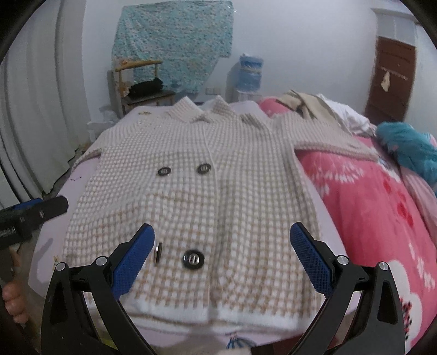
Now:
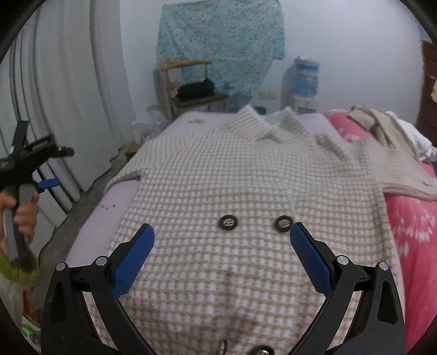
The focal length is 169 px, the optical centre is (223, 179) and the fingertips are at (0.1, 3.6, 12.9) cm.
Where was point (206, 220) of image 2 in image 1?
[148, 172]
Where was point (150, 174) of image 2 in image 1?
[108, 150]
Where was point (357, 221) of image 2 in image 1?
[269, 166]
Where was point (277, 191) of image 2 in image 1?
[201, 150]
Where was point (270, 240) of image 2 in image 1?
[193, 179]
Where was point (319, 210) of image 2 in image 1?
[235, 161]
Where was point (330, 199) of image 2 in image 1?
[245, 154]
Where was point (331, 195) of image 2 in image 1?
[247, 151]
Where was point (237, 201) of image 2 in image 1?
[171, 158]
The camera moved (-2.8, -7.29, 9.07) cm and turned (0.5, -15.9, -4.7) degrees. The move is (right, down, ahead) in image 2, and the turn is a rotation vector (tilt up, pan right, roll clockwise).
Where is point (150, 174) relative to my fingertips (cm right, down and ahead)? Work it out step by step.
Same point in image 1: (108, 150)
Lens distortion: too large to triangulate
Estimated depth ≈ 29.4 cm
Right of the camera ≈ -13.7 cm
Down from the camera ≈ -0.9 cm
Offset = (right, down, depth) - fingertips = (-13.7, -0.9, 29.4) - (0.1, 3.6, 12.9) = (-13.8, -4.5, 16.5) cm
If I closed now, would that point be between the fingertips? no
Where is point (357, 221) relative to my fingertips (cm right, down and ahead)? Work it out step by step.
Same point in image 1: (269, 166)
Lens distortion: too large to triangulate
Estimated depth ≈ 18.6 cm
Right of the camera ≈ 19.8 cm
Down from the camera ≈ 6.2 cm
Offset = (right, down, depth) - fingertips = (19.8, 6.2, 18.6) - (0.1, 3.6, 12.9) = (19.7, 2.6, 5.7) cm
If I closed now, would that point be between the fingertips? no
